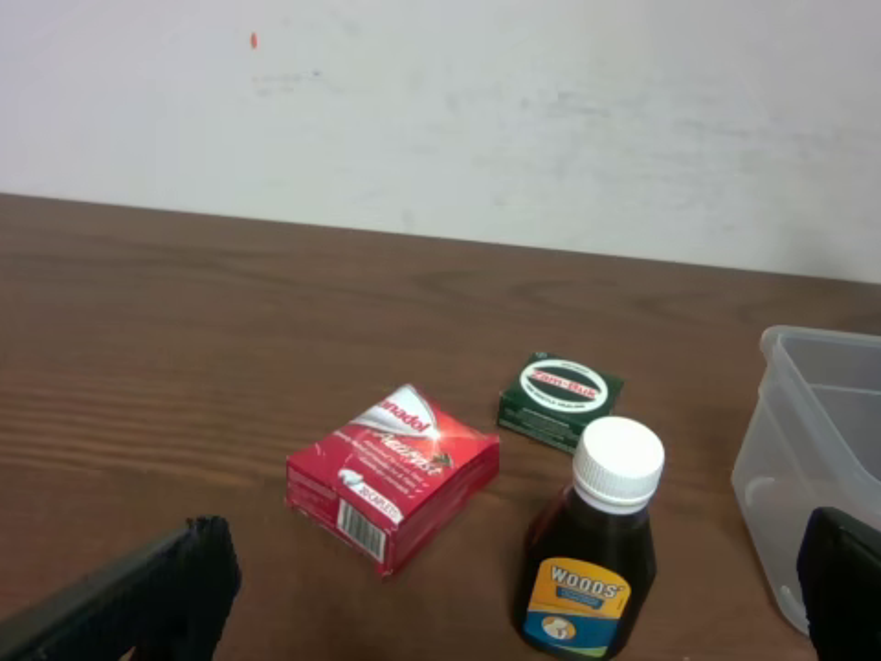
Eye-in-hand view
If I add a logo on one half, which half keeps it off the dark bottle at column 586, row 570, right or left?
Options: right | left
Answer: left
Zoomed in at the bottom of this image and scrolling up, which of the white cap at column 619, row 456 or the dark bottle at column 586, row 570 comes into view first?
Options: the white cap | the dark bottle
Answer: the dark bottle
